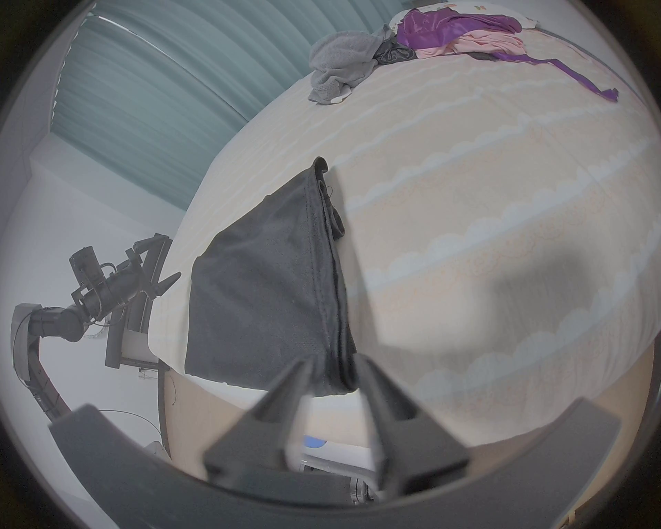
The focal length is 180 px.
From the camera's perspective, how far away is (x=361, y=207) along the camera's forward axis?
0.504 ft

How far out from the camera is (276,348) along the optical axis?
150 millimetres

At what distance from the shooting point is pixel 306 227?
17.2cm

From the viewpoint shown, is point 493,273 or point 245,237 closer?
point 493,273

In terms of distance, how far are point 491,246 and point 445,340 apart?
63mm

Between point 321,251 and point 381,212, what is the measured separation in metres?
0.06

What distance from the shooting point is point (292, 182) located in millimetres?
214

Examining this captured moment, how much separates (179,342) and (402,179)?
19.16 inches

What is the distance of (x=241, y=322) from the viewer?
0.19 meters

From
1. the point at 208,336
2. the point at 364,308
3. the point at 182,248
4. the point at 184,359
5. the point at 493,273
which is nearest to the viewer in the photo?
the point at 493,273

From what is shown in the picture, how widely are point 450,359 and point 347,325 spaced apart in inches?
2.76

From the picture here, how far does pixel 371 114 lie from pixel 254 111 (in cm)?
157.2

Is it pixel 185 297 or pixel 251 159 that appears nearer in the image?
pixel 185 297

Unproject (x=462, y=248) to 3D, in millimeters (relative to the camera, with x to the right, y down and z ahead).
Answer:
(83, -10, 96)

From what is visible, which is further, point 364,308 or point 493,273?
point 364,308

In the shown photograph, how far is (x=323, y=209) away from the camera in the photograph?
168mm

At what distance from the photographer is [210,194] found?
0.56 m

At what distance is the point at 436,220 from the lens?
0.11 meters

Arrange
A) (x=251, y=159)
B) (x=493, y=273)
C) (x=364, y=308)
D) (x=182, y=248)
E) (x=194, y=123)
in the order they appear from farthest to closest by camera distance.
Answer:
(x=194, y=123), (x=182, y=248), (x=251, y=159), (x=364, y=308), (x=493, y=273)

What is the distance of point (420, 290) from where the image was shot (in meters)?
0.10

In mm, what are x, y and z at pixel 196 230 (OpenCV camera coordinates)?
(-443, -115, 498)

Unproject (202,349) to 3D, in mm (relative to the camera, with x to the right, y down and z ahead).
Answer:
(-198, 130, 225)

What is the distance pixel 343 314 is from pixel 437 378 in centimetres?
7.3
